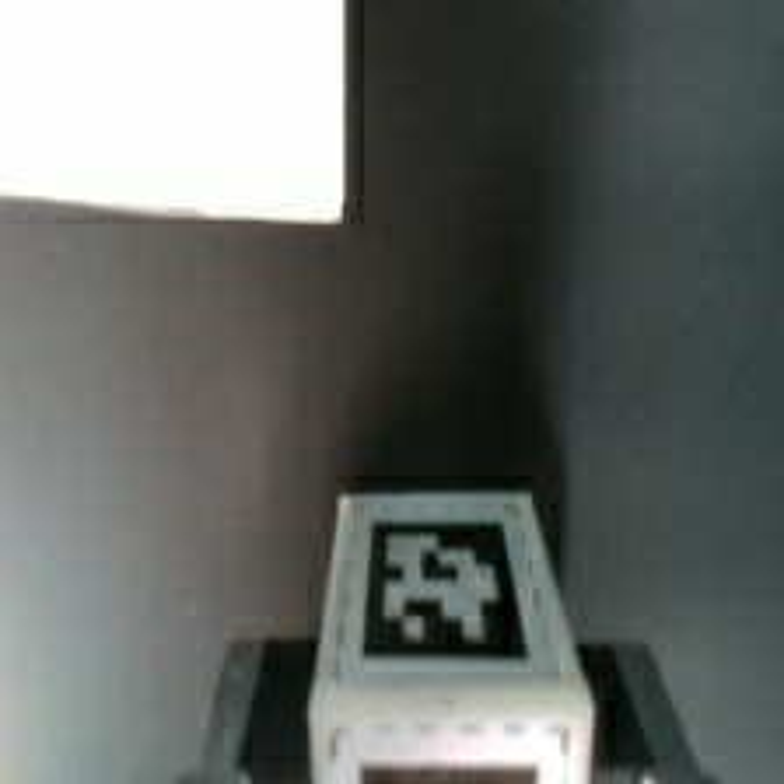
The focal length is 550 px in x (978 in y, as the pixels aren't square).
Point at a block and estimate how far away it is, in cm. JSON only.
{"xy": [446, 656], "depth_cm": 6.0}
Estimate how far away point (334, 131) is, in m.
0.080
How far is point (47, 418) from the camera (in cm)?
8.8
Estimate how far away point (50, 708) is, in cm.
9.8
